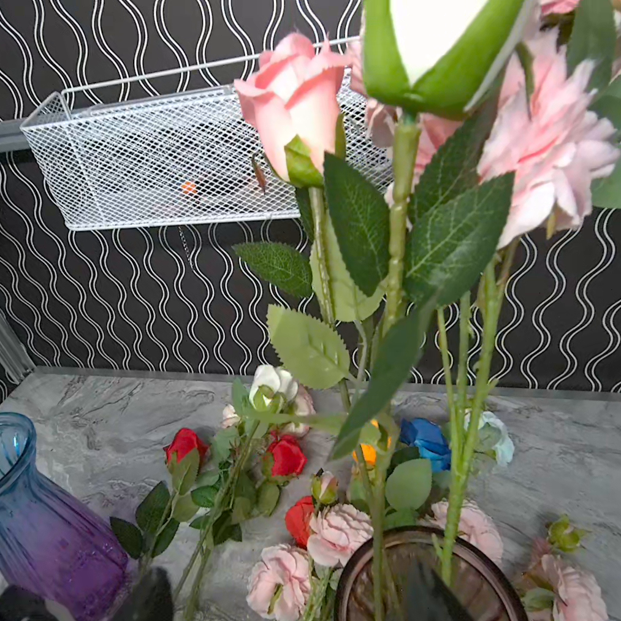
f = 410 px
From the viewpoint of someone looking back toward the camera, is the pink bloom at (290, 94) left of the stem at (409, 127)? no
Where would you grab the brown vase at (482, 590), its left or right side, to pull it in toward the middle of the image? left
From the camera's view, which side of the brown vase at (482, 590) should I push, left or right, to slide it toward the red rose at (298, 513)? right
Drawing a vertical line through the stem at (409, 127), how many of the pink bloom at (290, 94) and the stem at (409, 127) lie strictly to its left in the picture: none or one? one
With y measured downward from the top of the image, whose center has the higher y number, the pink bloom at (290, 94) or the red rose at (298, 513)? the red rose
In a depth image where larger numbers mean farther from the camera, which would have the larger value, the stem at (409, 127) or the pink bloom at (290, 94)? the pink bloom
